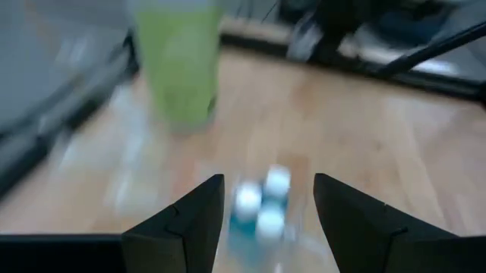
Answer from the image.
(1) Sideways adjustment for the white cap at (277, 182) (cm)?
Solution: 1.9 to the right
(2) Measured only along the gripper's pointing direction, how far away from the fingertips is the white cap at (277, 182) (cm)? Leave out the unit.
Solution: 9.8
